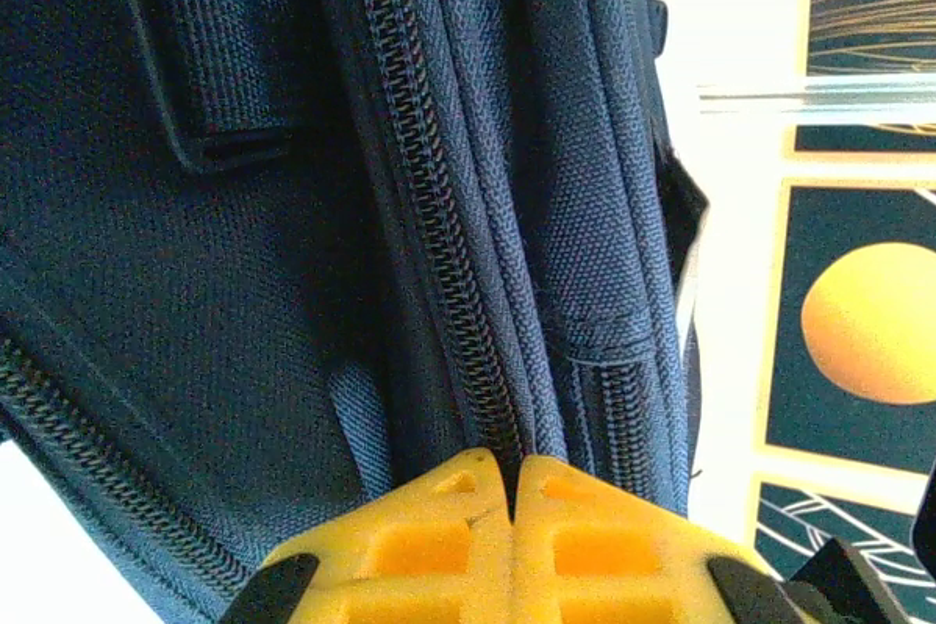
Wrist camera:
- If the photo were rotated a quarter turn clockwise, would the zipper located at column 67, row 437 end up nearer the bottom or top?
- Top.
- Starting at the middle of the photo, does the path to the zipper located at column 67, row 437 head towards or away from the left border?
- Towards.
